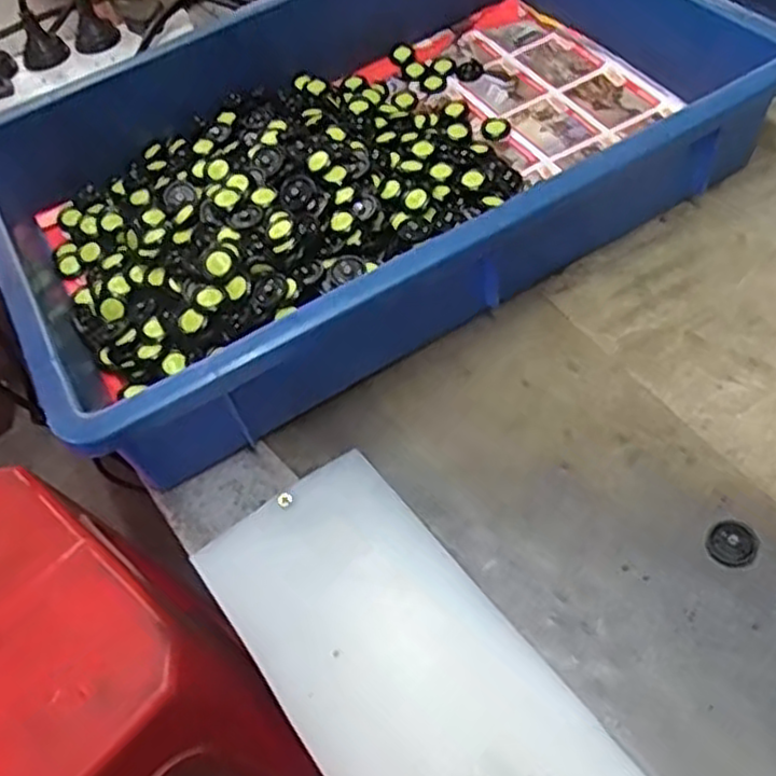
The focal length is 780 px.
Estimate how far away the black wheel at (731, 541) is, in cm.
33.7
